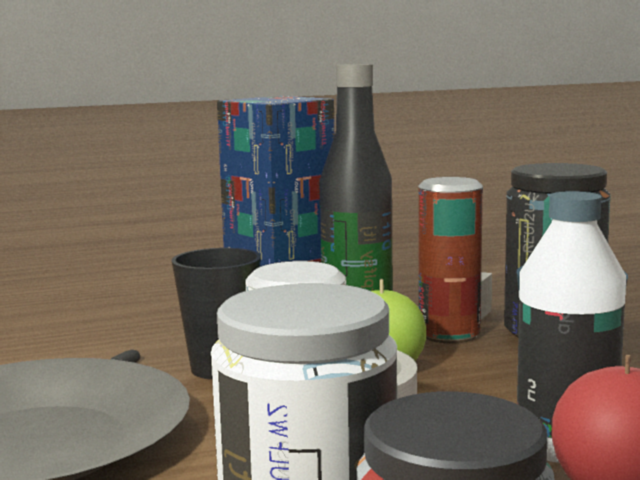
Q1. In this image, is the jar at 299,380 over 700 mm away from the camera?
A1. nope

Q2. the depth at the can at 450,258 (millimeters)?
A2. about 772 mm

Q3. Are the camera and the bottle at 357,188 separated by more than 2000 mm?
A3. nope

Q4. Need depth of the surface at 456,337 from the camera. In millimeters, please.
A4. about 786 mm

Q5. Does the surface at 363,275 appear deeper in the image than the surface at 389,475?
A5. yep

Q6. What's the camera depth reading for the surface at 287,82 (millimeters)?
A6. about 3749 mm

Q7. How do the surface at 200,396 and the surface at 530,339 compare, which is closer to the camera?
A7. the surface at 530,339

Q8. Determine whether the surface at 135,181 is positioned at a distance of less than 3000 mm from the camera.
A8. yep

